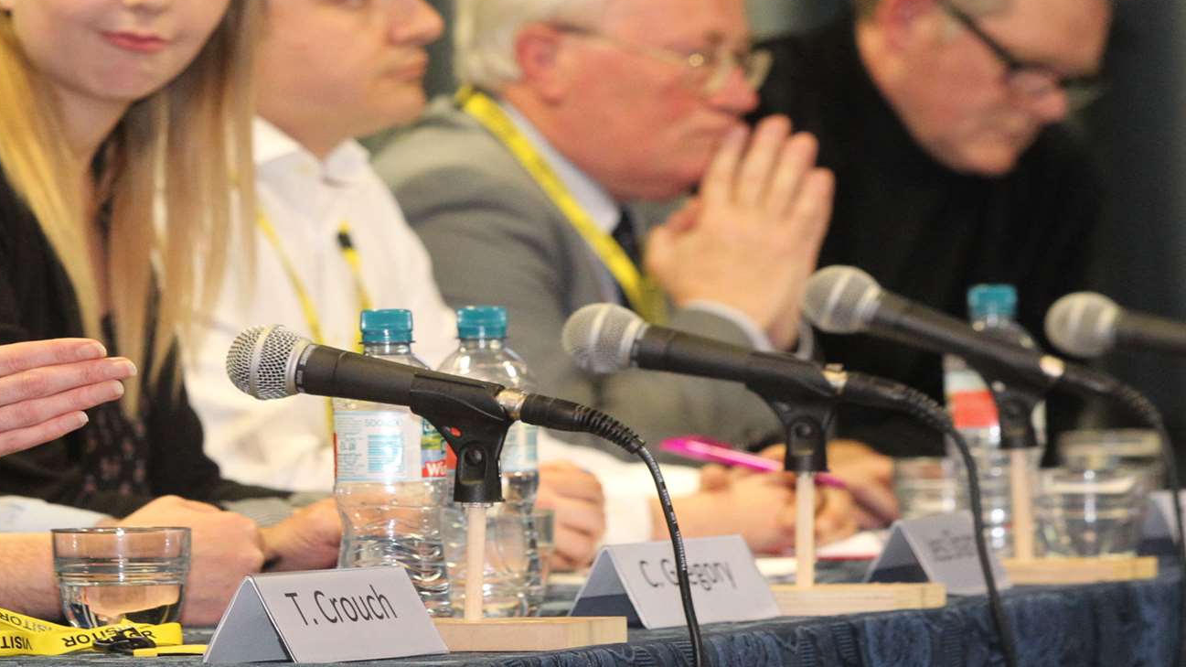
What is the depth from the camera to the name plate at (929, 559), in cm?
567.6
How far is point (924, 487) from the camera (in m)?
6.16
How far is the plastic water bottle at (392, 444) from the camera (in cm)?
545.9
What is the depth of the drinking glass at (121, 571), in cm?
532.6
